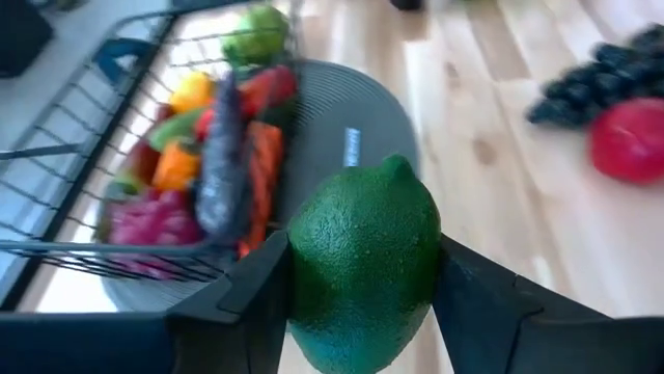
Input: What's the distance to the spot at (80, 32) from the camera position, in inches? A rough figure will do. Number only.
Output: 111
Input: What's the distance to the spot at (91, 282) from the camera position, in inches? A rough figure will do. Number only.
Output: 13
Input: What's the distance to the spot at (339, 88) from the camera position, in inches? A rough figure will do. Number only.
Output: 17
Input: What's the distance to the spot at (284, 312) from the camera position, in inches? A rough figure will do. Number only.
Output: 3
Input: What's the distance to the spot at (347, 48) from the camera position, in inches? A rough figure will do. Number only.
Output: 18
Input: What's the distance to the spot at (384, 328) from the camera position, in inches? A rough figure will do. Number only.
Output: 3
